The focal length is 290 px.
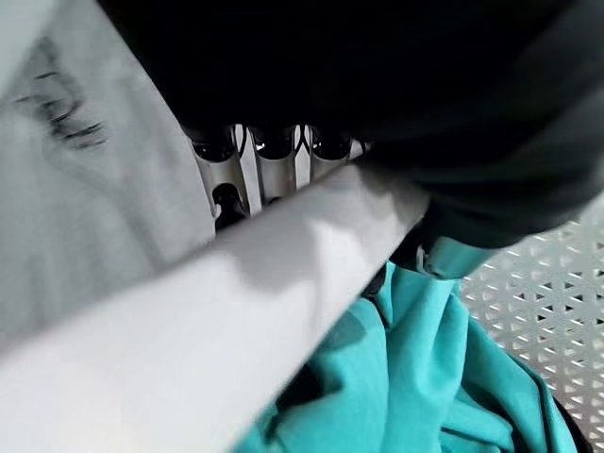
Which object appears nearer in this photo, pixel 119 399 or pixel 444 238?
pixel 119 399

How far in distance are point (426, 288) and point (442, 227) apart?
0.059 metres

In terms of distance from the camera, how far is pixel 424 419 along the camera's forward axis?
0.113 m

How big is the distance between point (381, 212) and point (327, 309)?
0.029 metres

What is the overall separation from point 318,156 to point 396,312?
0.254 ft

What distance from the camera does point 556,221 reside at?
0.065m

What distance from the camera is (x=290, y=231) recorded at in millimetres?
61

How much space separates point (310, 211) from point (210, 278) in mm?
25

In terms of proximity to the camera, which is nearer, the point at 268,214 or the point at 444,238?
the point at 268,214

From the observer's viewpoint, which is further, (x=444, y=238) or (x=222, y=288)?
(x=444, y=238)

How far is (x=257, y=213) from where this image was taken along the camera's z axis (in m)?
0.062

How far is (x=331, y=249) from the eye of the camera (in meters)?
0.066

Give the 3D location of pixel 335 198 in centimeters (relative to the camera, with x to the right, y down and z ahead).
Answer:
(0.6, -1.1, 6.8)

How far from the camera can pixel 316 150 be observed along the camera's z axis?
0.349 feet

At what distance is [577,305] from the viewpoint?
0.645 ft

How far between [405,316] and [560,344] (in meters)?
0.156

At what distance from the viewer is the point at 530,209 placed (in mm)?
63

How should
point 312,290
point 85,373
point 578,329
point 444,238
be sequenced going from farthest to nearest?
point 578,329 → point 444,238 → point 312,290 → point 85,373

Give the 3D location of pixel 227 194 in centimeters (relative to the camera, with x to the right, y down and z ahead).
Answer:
(-3.3, -2.0, 11.9)

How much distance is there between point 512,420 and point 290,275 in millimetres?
168

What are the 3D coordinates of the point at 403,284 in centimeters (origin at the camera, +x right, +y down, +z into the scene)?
(4.5, 1.9, 13.9)

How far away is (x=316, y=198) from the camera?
6.7 cm

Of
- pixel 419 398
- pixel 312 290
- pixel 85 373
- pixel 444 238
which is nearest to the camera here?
pixel 85 373
